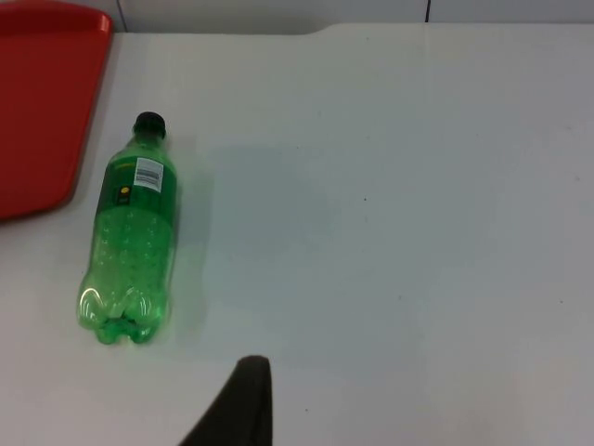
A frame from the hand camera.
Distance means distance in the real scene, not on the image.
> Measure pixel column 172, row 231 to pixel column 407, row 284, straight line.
0.204 metres
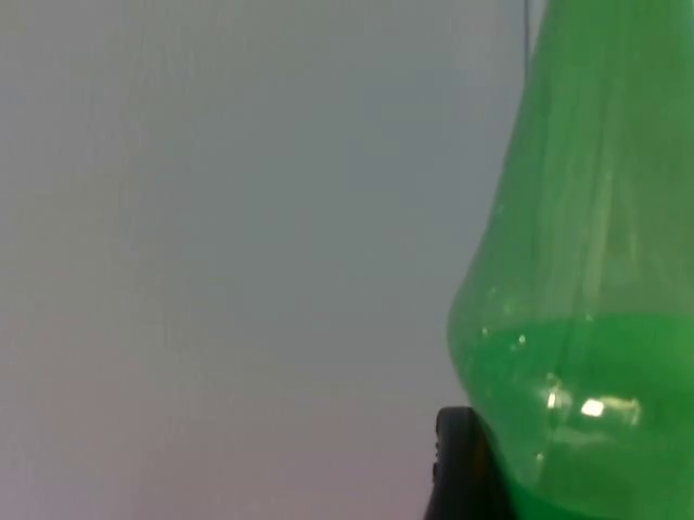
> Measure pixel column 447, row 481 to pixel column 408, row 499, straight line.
0.217 metres
